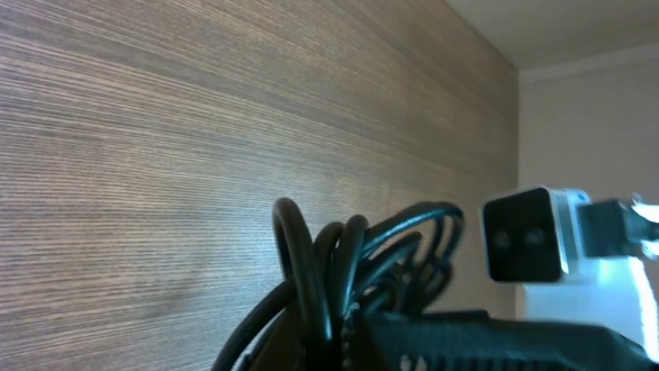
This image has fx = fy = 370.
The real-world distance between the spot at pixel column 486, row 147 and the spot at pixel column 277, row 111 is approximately 47.0 cm.
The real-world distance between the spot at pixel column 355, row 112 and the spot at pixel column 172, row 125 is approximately 20.6 cm.
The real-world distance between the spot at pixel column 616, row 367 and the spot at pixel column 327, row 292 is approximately 9.4 cm.
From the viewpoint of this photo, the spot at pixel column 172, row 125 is 26.0 cm away.
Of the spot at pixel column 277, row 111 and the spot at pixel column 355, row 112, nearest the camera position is the spot at pixel column 277, row 111.
